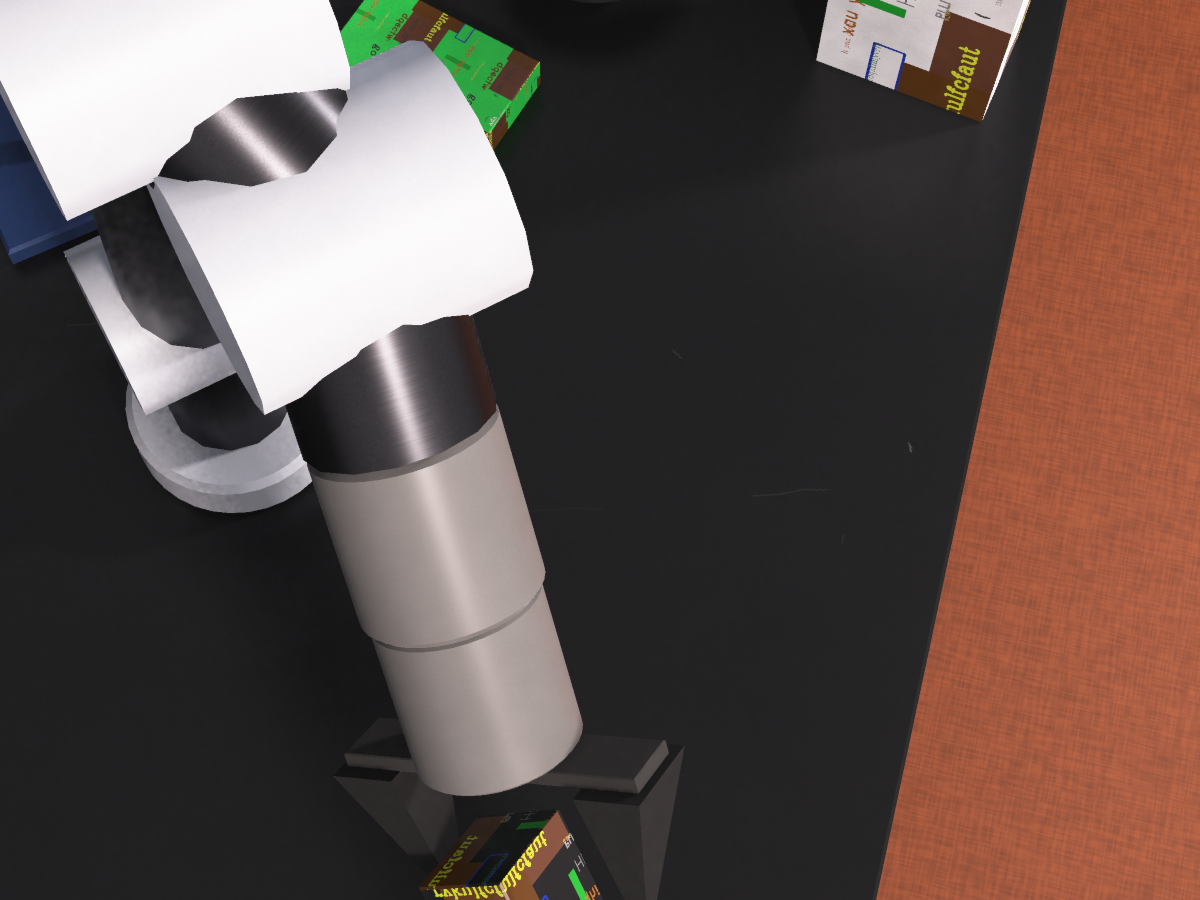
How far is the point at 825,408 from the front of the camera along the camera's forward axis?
1163 mm

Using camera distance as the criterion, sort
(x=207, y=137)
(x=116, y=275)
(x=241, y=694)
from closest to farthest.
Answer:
(x=207, y=137), (x=116, y=275), (x=241, y=694)

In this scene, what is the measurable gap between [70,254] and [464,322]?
14.94 inches

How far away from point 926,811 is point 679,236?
0.82 metres

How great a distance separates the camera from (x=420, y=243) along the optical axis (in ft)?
2.06

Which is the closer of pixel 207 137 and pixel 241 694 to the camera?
pixel 207 137

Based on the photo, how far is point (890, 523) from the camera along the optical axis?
44.80 inches

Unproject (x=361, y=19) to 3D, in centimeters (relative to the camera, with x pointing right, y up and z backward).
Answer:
(-13.7, 24.7, -122.4)

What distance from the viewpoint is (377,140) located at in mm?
626

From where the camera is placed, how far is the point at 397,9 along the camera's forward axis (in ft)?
4.03

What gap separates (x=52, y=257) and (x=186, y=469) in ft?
0.56

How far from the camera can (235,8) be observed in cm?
59.5

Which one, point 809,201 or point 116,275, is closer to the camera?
point 116,275

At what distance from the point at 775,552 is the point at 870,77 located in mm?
298

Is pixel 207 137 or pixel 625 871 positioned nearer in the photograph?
pixel 207 137

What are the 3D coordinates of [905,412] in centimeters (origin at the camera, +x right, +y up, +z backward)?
(16.6, 2.0, -116.2)

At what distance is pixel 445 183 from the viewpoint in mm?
627

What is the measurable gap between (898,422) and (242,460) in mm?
352

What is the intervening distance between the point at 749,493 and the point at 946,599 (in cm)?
82.9

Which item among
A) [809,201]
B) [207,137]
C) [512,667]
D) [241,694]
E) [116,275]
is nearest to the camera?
[207,137]

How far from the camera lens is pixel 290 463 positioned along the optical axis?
3.638ft

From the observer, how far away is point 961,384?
1.17 m

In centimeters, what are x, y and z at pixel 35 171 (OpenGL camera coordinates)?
(-31.6, 15.6, -119.4)
